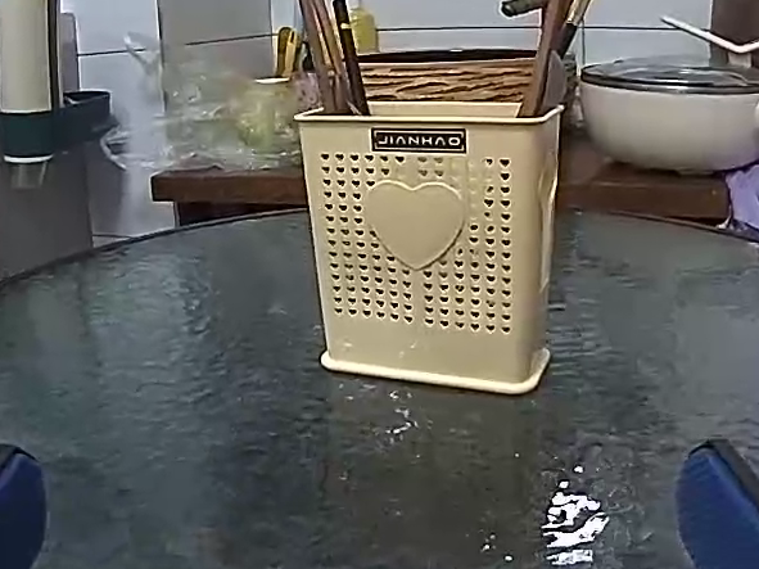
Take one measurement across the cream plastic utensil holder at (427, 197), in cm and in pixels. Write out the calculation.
Real size: about 13.7 cm
Edges: (312, 238), (550, 250)
Size in the image = sqrt((550 - 312)^2 + (250 - 238)^2) = 238 px
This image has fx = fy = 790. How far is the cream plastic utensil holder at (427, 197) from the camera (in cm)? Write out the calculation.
Depth = focal length * real size / size in the image = 790 * 13.7 / 238 = 45.5 cm
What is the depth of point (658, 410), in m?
0.406
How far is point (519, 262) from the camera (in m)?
0.413
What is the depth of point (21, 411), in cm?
43.5
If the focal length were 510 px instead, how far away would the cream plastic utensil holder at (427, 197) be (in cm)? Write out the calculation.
Depth = focal length * real size / size in the image = 510 * 13.7 / 238 = 29.4 cm
